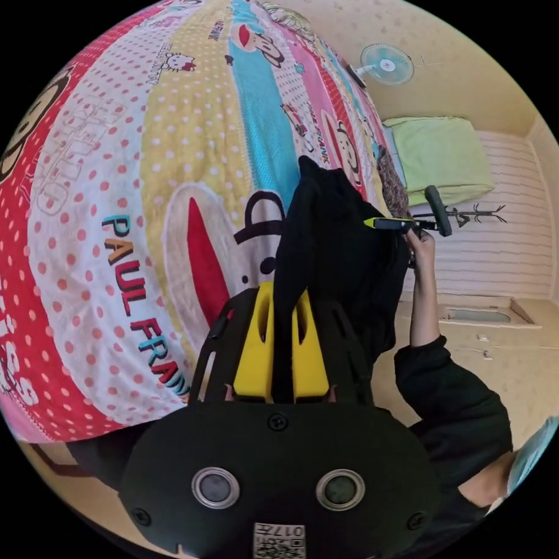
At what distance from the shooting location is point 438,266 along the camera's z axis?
1616 mm

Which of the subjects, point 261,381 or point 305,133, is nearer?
point 261,381

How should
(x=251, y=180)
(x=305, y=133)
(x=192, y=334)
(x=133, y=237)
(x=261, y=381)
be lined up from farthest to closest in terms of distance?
(x=305, y=133) → (x=251, y=180) → (x=192, y=334) → (x=133, y=237) → (x=261, y=381)

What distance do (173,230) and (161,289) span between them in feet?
0.15

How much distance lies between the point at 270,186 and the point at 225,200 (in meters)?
0.06

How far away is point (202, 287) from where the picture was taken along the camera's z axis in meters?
0.13

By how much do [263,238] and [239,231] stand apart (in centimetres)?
2.8

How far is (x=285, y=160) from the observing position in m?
0.20

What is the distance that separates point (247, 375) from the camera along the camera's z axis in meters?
0.06

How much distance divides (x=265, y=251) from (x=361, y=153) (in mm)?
525

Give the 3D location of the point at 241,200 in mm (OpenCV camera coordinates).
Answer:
(-37, -76, 155)

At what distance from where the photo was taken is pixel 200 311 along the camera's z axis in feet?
0.42

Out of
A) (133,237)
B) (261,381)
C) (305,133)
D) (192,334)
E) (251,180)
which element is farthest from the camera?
(305,133)

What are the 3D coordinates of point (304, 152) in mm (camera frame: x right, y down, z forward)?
(40, -208, 240)

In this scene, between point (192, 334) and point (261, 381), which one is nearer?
point (261, 381)

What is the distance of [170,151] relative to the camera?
0.341 ft

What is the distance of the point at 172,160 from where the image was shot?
0.11 m

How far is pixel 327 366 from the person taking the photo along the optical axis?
0.07 m

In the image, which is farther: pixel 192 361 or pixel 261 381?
pixel 192 361

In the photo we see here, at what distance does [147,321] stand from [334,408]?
126 millimetres

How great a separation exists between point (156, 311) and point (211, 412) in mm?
92

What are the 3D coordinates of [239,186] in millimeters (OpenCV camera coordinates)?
(-39, -90, 152)

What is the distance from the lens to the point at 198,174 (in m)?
0.12
